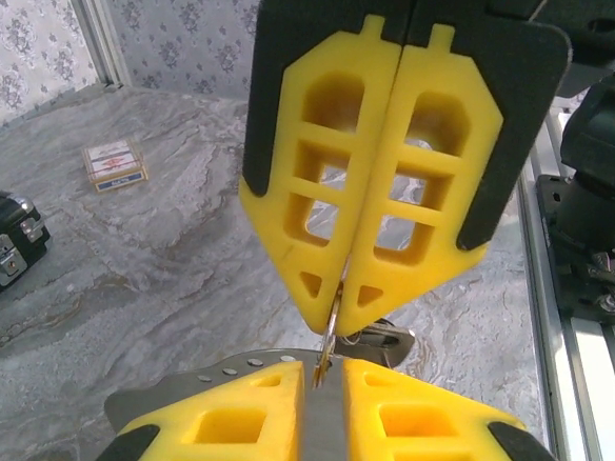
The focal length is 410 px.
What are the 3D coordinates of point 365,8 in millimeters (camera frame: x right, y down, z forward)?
(10, -37, 68)

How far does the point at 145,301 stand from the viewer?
1.153 feet

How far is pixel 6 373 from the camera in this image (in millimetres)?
304

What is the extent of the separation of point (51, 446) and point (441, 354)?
26.9cm

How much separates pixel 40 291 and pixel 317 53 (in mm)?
385

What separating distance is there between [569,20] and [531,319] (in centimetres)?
28.8

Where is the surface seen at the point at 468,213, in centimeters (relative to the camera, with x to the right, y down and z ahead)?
(3.0, -0.3, 7.6)

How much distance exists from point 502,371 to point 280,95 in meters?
0.288

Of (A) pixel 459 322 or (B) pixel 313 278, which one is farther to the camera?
(A) pixel 459 322

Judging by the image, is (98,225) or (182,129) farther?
(182,129)

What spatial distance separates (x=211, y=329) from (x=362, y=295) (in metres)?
0.261

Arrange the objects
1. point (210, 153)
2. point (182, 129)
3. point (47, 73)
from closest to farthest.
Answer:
1. point (210, 153)
2. point (182, 129)
3. point (47, 73)

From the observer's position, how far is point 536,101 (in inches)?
2.62

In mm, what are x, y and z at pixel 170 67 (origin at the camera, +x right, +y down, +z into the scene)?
(-259, -306, 777)

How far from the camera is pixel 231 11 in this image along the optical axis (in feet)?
2.202

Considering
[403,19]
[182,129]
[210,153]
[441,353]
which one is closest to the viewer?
[403,19]

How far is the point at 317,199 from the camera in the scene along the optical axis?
0.082m

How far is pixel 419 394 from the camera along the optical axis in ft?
0.237

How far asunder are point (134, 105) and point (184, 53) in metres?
0.161

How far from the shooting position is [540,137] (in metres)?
0.544

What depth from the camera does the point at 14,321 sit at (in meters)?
0.339

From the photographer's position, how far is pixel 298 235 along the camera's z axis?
89mm
